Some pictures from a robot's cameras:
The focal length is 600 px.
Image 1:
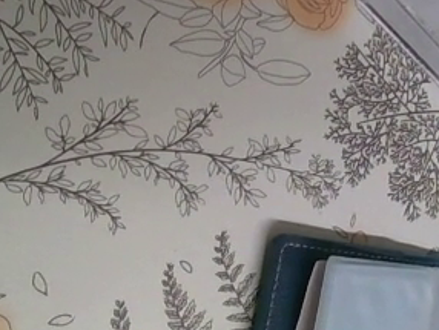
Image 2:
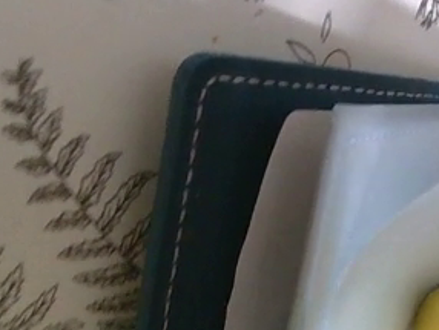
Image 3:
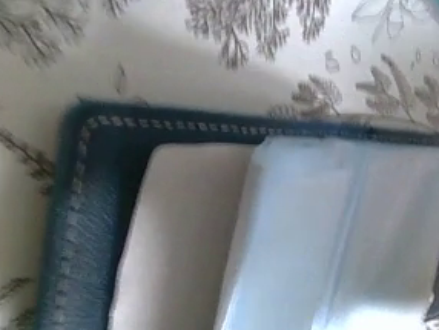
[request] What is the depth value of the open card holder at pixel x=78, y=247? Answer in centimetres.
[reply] approximately 11.3 centimeters
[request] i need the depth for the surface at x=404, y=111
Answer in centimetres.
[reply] approximately 18.8 centimeters
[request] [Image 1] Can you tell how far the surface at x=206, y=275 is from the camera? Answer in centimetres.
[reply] approximately 18.9 centimeters
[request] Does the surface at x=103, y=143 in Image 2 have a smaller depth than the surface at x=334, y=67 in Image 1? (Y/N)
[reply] Y
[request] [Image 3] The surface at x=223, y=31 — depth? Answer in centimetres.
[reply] approximately 12.9 centimeters
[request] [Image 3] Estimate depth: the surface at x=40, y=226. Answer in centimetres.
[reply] approximately 11.1 centimeters
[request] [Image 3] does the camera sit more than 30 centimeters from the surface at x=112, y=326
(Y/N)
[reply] N
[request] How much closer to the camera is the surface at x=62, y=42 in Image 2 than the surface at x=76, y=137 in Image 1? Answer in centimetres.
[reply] 9.0 centimeters
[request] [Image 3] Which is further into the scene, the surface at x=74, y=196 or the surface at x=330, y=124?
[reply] the surface at x=330, y=124
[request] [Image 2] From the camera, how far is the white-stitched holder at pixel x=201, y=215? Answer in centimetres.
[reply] approximately 8.9 centimeters
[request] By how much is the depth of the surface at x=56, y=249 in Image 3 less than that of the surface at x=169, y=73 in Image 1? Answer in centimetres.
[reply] 6.9 centimeters
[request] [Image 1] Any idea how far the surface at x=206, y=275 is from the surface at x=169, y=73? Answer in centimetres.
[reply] approximately 6.3 centimeters
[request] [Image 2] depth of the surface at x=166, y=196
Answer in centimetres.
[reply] approximately 8.5 centimeters
